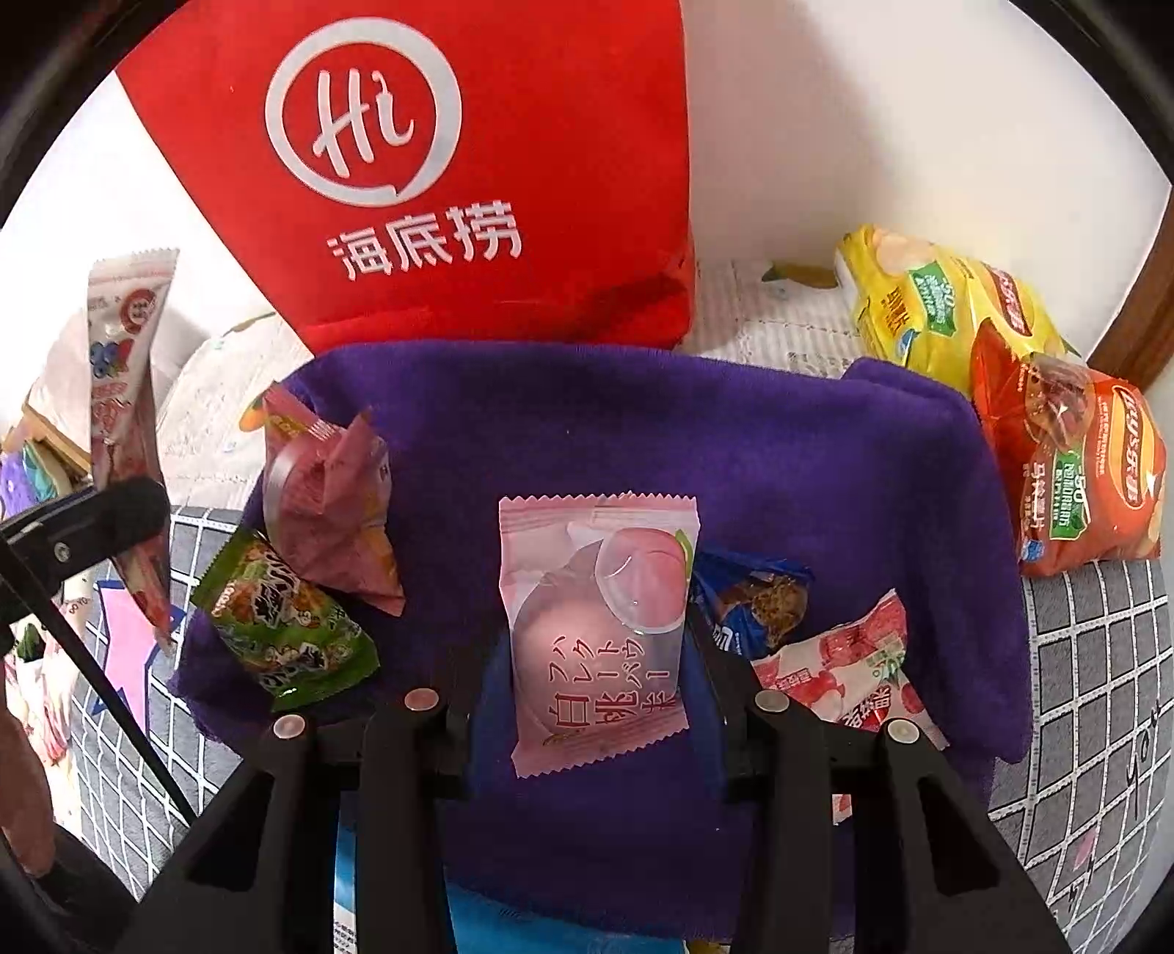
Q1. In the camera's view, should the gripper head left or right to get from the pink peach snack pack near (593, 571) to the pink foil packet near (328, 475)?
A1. left

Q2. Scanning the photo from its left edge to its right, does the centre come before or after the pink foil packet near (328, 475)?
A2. after

